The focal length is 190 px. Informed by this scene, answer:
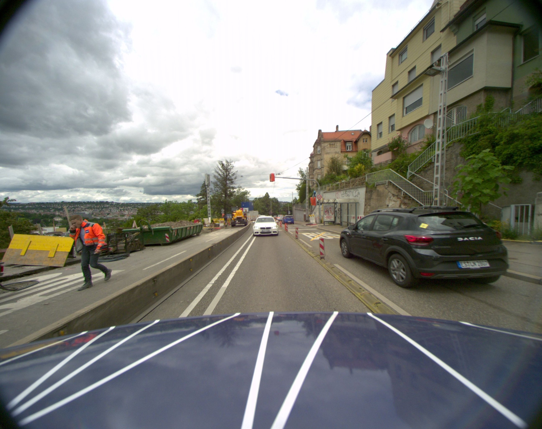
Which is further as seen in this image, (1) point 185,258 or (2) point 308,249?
(2) point 308,249

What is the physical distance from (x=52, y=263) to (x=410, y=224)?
34.7 ft

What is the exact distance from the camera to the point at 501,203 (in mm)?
8959

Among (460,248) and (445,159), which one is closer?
(460,248)

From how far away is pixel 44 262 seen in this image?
6.45 m

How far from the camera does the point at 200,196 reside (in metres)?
51.5

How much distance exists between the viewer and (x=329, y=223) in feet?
78.8

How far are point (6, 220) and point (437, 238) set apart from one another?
73.0 ft

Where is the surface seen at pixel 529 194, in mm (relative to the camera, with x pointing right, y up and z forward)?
(10938, 939, 8081)

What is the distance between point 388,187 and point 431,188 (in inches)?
95.4

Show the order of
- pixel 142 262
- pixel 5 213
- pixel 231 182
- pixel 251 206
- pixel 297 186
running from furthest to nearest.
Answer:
pixel 297 186
pixel 251 206
pixel 231 182
pixel 5 213
pixel 142 262

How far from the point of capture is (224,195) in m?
50.6

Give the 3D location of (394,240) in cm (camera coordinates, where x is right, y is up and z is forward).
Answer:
(260, -51, 406)

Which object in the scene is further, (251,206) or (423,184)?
(251,206)

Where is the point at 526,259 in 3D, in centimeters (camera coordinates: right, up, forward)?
(319, -54, 238)

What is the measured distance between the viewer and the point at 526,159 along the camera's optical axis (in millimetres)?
7974

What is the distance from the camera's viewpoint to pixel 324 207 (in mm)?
21753

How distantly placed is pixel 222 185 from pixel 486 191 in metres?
48.8

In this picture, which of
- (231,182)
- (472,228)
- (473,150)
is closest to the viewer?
(472,228)

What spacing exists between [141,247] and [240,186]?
2098 inches

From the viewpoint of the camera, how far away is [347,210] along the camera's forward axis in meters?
19.8

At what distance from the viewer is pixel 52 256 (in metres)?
6.51

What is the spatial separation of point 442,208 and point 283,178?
1580 cm
